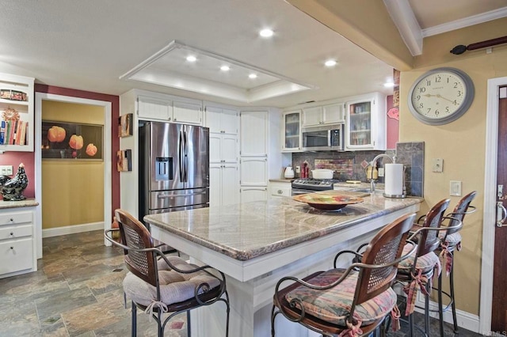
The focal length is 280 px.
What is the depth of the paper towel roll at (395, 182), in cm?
248.0
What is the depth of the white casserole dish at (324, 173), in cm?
476.6
